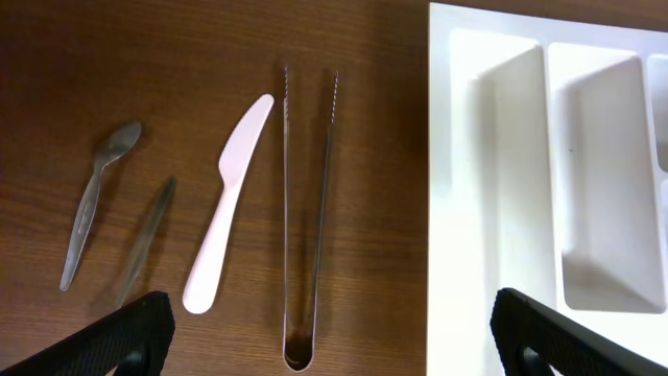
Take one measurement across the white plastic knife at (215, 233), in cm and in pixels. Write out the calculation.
Actual size: about 16.4 cm
Edges: (191, 312), (255, 102)
Apparent size = sqrt((255 - 191)^2 + (312 - 102)^2) = 220 px
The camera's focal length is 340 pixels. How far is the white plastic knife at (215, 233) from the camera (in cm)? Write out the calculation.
Distance = focal length * actual size / apparent size = 340 * 16.4 / 220 = 25.3 cm
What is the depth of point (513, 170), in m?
0.268
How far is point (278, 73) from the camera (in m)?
0.281
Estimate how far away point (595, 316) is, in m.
0.226
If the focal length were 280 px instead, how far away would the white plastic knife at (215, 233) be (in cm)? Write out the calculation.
Distance = focal length * actual size / apparent size = 280 * 16.4 / 220 = 20.9 cm
